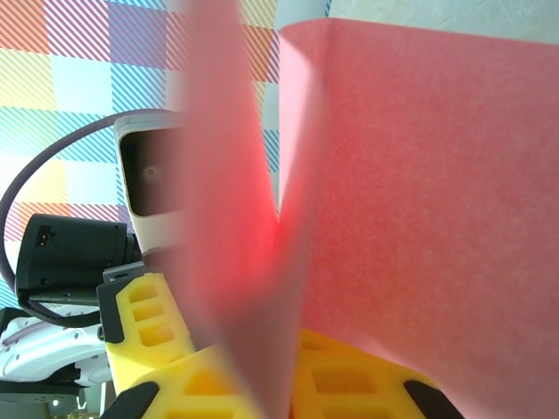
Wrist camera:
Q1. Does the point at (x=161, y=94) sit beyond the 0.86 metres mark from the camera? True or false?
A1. False.

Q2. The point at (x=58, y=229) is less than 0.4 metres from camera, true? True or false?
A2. True.

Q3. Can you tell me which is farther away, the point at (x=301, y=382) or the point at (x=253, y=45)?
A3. The point at (x=253, y=45).

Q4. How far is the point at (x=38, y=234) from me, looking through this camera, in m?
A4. Around 0.208 metres.

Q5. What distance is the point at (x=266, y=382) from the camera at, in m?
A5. Around 0.063 metres.

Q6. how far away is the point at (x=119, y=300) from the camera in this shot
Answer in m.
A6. Around 0.129 metres.

